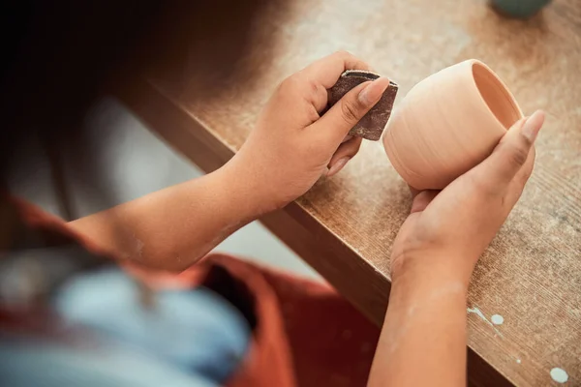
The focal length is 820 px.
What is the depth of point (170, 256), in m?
0.535
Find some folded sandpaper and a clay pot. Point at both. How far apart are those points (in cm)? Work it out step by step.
Folded sandpaper: pixel (377, 111), depth ≈ 52.4 cm
Clay pot: pixel (448, 124), depth ≈ 49.0 cm
Offset in the image plane ≈ 4.1 cm
Depth offset = 52.4 - 49.0 = 3.4 cm
Straight-line distance = √(offset in the image plane² + depth offset²) = √(4.1² + 3.4²) = 5.3 cm
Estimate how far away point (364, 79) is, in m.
0.517
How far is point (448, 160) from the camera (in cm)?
50.2
